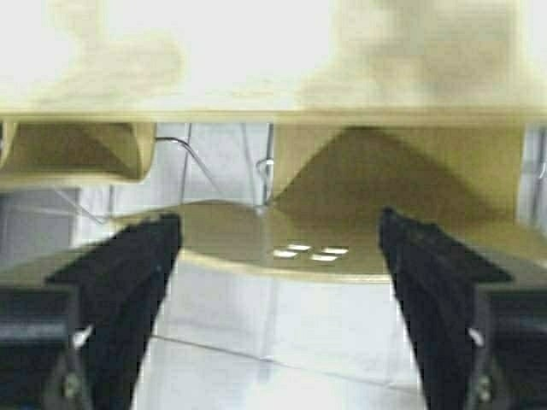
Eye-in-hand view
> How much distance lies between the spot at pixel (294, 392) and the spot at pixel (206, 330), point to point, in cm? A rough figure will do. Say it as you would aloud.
twenty-six centimetres
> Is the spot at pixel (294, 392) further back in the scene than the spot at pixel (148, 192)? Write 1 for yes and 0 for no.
0
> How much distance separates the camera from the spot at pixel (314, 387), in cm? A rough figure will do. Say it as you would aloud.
one hundred twenty-four centimetres
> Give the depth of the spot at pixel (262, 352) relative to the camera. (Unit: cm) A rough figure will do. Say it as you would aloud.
one hundred twenty-nine centimetres
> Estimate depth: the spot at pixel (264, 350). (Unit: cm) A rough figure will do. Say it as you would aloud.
one hundred twenty-nine centimetres
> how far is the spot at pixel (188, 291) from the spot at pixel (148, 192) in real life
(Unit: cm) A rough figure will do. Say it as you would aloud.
twenty-eight centimetres
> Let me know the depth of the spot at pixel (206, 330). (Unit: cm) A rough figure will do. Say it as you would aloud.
one hundred thirty-four centimetres
